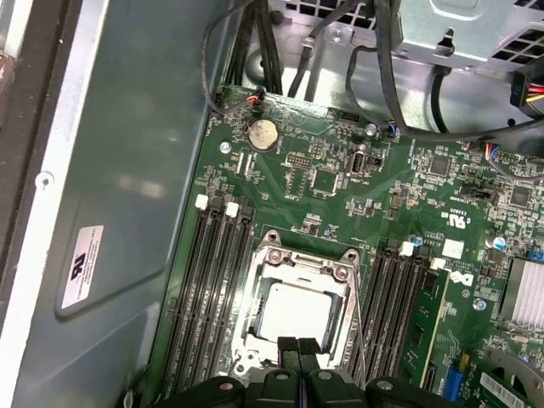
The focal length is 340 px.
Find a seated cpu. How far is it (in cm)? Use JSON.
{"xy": [293, 310], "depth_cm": 22.4}
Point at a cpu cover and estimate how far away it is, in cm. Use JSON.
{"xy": [308, 257], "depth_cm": 22.7}
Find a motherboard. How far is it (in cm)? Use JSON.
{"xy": [340, 183], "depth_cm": 23.2}
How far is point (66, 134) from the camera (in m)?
0.086
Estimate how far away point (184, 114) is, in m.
0.194
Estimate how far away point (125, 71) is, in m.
0.122
